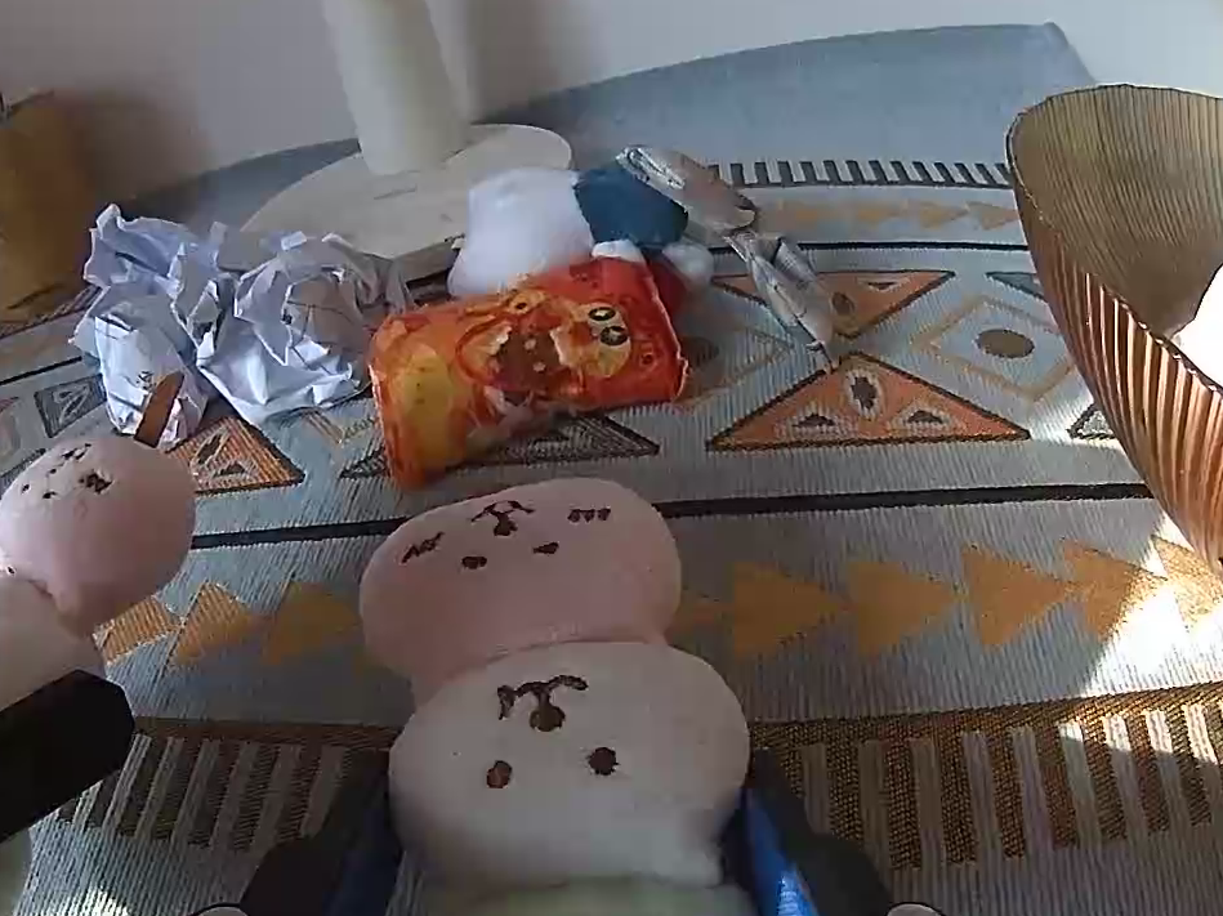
**With the orange plush pouch as the reference, is the ribbed bowl at (1139, 187) down or up on screen?**
Up.

**Horizontal direction for moving the ribbed bowl at (1139, 187) to the orange plush pouch? (left/right)**
Left.

